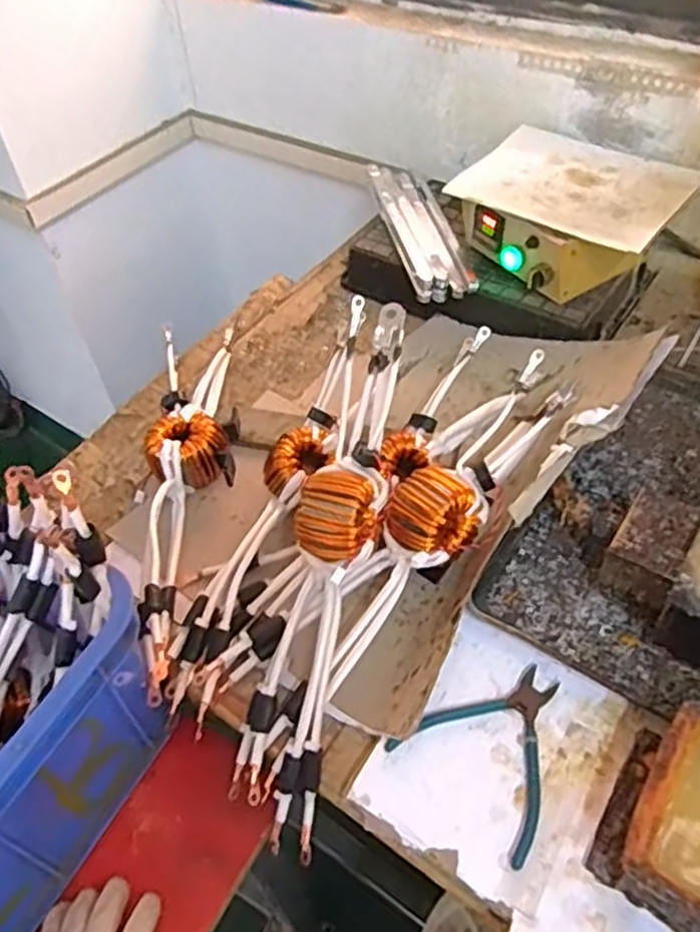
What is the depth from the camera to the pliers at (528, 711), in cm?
57.1
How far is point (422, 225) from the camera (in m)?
0.973
